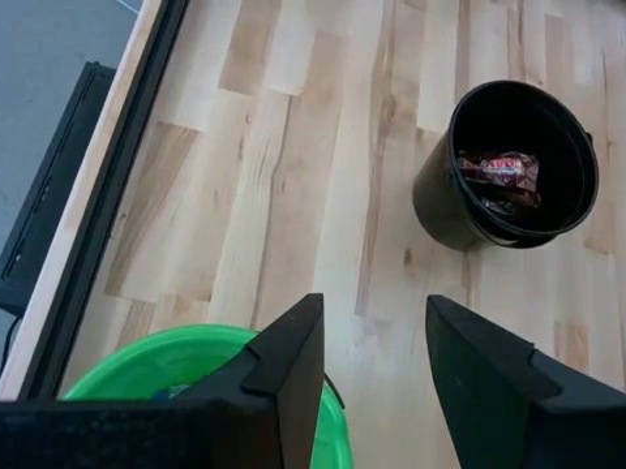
**Depth-wise, the surface at [252, 381] or the surface at [395, 194]: which comes first?**
The surface at [252, 381]

**How far from the camera would you say the surface at [241, 123] is, in cm?**
Around 43.6 cm

**So how far away from us is the surface at [424, 275] in this picture, in cm?**
Around 42.3 cm

**I need to know if the surface at [462, 386] is closer than 20 cm to the camera.**
Yes

